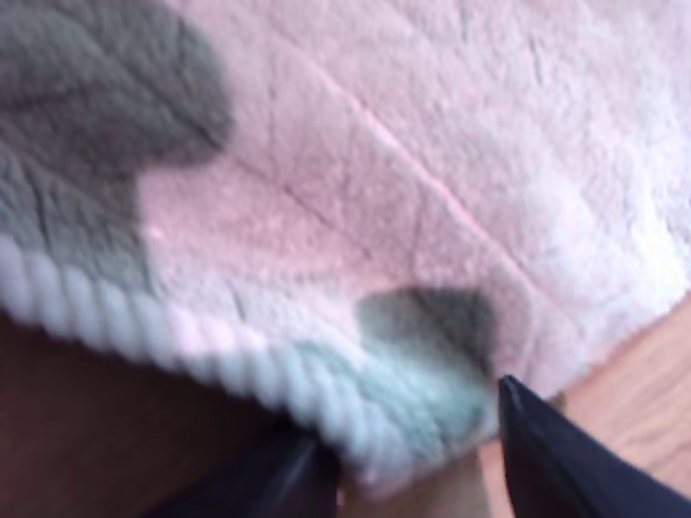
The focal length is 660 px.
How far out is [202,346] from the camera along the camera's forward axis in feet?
0.379

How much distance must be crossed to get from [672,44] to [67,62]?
0.471 ft

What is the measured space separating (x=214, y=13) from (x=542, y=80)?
0.074m

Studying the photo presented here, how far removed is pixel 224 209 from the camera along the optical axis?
0.402 feet

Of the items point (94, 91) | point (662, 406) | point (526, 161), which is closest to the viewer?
point (94, 91)

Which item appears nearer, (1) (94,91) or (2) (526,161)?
(1) (94,91)

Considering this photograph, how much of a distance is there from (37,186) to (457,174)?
0.257 ft

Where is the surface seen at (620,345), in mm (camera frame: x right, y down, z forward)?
(69, 22, 161)

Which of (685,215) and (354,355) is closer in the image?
(354,355)

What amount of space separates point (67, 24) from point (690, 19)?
151mm

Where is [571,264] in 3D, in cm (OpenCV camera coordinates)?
(5.1, 0.1, 14.6)

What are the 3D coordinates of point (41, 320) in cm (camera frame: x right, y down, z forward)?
(-4.9, 1.0, 11.2)

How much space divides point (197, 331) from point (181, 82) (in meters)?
0.044

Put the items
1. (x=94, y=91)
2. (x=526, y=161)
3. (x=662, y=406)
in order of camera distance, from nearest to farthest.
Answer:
(x=94, y=91) < (x=526, y=161) < (x=662, y=406)

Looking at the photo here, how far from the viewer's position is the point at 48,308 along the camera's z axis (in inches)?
4.35

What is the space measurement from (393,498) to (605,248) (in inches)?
2.93

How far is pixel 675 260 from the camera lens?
0.531 feet

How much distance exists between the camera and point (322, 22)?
5.24 inches

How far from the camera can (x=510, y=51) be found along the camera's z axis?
0.148m

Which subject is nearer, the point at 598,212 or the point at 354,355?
the point at 354,355

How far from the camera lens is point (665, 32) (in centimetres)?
16.7

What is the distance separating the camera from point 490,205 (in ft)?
0.458

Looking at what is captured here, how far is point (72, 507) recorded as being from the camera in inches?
4.65
